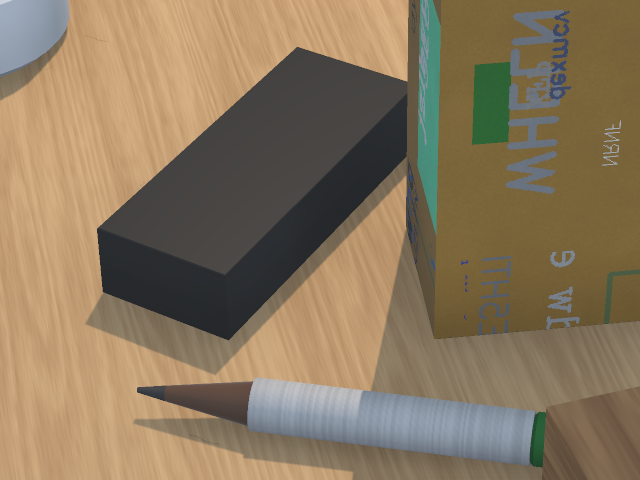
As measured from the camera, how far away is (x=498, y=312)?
67.5 cm

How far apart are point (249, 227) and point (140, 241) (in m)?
0.033

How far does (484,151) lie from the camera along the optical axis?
0.639 metres

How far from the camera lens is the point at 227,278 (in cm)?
66.7

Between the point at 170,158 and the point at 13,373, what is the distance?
0.115 m

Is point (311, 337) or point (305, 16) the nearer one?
point (311, 337)

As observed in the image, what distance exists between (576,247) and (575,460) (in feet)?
0.359

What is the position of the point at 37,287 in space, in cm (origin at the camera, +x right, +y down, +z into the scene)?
(-8.7, 1.5, 70.2)

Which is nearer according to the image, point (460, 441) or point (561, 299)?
point (460, 441)

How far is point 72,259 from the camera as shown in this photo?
71.3cm

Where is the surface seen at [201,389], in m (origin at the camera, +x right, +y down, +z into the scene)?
(-0.033, 0.042, 0.646)

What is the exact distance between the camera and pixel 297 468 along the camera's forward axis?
25.07 inches

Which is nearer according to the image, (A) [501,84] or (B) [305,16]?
(A) [501,84]

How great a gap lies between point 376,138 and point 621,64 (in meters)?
0.121

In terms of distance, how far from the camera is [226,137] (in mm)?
720

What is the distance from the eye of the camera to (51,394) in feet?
2.174

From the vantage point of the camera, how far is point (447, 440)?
63.1 centimetres
